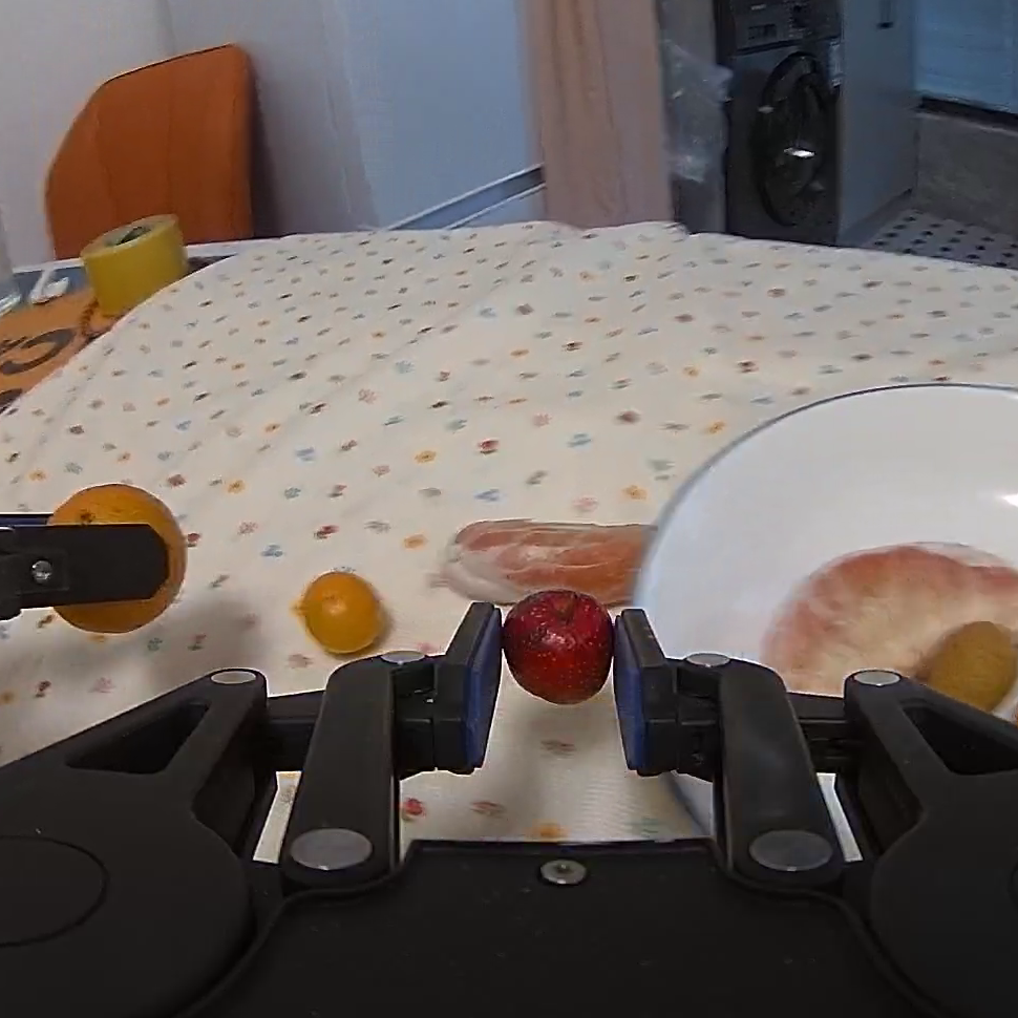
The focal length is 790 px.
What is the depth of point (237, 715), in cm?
7.8
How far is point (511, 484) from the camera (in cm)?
29.3
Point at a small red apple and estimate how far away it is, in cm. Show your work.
Location: (557, 648)
Edge pixels: (558, 590), (558, 704)
Size in the image = 704 - 590 = 114 px
Real size: about 2.0 cm
Depth = focal length * real size / size in the image = 790 * 2.0 / 114 = 13.9 cm
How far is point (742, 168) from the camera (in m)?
1.604
